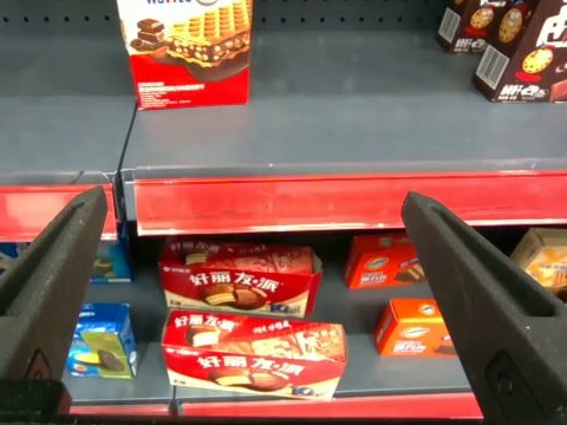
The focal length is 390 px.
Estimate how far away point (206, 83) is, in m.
0.306
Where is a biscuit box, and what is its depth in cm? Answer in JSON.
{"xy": [269, 355], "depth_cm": 46.2}
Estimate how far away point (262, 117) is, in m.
0.309
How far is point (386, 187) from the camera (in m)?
0.266
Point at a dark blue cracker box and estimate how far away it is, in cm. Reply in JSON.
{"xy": [104, 347], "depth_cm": 48.8}
